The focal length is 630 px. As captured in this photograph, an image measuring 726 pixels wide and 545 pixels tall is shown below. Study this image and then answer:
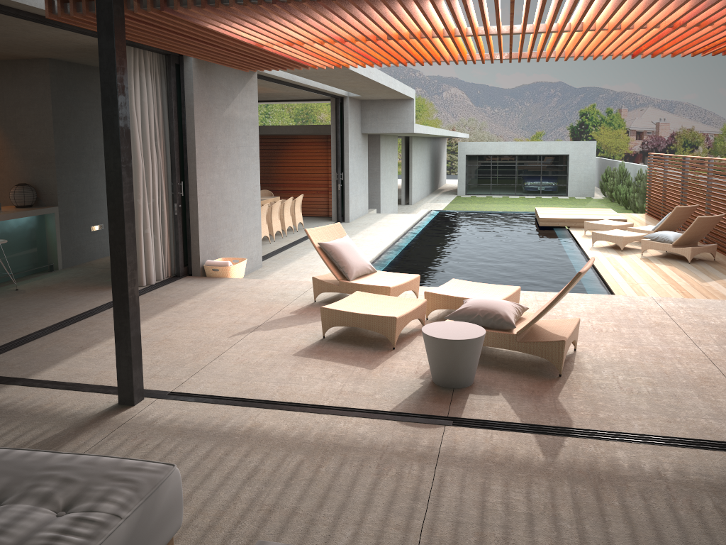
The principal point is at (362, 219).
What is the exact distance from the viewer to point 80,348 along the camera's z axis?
553cm

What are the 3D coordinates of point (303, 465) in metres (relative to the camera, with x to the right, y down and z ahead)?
(-0.33, 1.36, 3.45)

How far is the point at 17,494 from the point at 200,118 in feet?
21.2

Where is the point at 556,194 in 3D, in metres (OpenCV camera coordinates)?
(9.87, -1.31, 31.89)

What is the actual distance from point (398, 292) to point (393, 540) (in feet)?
13.0

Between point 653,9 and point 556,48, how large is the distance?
2582mm

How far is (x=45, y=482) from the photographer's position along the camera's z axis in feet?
8.35

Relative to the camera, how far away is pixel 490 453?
11.7 ft

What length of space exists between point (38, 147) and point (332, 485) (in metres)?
7.50

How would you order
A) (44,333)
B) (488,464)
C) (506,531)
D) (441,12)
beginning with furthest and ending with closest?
(44,333)
(441,12)
(488,464)
(506,531)

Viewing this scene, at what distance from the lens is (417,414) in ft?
13.4

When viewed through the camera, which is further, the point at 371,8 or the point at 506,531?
the point at 371,8

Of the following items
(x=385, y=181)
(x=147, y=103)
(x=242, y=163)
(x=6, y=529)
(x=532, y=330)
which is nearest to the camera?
(x=6, y=529)

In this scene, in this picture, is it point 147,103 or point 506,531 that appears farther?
point 147,103

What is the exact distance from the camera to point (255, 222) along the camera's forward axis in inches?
406

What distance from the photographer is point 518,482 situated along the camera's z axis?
3267mm

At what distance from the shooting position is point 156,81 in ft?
26.5

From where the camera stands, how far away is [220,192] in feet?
29.7

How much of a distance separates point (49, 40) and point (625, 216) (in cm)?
1502

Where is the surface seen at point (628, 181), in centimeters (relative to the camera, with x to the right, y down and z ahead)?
(1057, -153, 2493)

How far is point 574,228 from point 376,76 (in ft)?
21.1

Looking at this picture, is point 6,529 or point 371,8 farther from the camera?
point 371,8

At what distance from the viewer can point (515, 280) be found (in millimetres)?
9514
